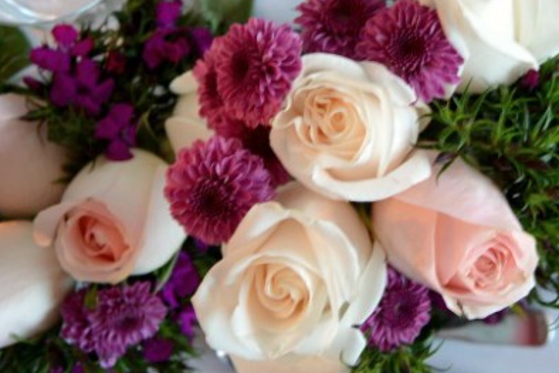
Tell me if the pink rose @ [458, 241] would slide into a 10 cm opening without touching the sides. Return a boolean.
true

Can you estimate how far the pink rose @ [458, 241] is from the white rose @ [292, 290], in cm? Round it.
Just about 6 cm.

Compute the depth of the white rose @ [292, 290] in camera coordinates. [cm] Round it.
Somewhere near 51 cm.

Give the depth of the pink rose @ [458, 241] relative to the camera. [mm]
525 mm.

